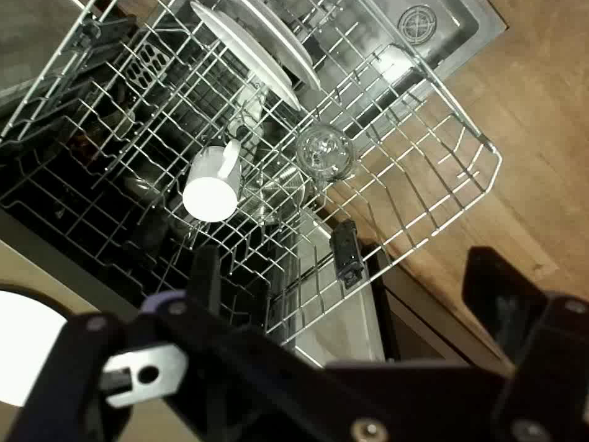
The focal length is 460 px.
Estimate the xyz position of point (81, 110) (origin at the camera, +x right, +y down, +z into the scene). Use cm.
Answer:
(-36.8, -19.1, 76.2)

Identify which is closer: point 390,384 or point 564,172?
point 390,384

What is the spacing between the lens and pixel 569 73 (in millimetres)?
1245

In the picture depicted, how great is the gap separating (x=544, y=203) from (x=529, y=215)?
55mm

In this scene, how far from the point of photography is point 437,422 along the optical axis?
8.3cm

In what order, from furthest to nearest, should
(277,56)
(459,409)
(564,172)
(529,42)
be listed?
1. (564,172)
2. (529,42)
3. (277,56)
4. (459,409)

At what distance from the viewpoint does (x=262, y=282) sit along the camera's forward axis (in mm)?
902

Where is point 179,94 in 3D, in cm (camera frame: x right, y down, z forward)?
(-18.5, -20.3, 72.0)

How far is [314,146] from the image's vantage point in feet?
2.021

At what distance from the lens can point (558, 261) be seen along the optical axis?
1.589 metres

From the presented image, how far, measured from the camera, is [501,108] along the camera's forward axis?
1.309 meters

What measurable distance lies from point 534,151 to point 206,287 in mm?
1448

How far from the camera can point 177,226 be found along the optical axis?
0.822 meters

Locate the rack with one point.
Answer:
(435, 232)

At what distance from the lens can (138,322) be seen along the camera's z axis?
0.116m

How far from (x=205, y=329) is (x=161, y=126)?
72.5 centimetres

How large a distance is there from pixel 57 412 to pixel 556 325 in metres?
0.110
